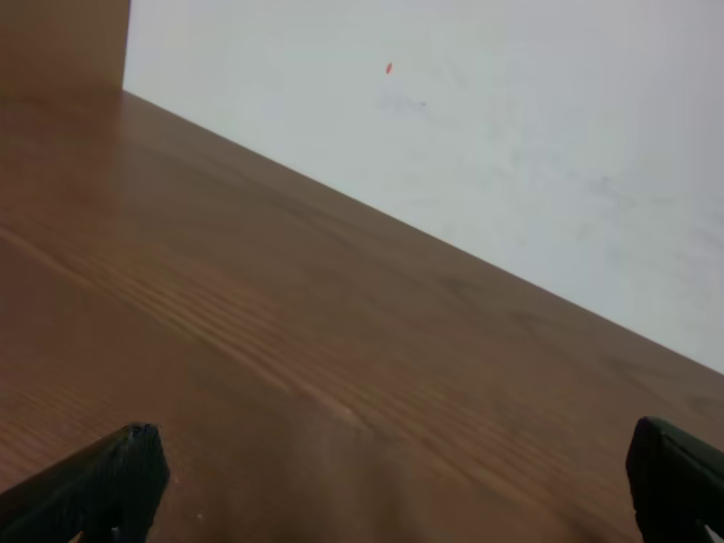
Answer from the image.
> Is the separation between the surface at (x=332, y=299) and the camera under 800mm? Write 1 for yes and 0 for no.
1
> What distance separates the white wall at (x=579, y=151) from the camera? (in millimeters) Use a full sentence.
In camera coordinates, the white wall at (x=579, y=151) has a depth of 531mm.
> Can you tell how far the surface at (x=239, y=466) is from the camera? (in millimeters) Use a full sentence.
The camera's distance to the surface at (x=239, y=466) comes out to 277mm.
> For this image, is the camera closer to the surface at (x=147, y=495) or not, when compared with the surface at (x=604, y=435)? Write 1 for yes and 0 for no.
1
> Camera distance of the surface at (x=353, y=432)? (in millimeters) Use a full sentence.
In camera coordinates, the surface at (x=353, y=432) has a depth of 324mm.
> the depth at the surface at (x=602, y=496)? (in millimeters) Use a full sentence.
In this image, the depth of the surface at (x=602, y=496) is roughly 345mm.
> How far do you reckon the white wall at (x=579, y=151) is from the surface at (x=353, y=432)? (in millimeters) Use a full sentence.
The estimated distance from the surface at (x=353, y=432) to the white wall at (x=579, y=151) is 402mm.
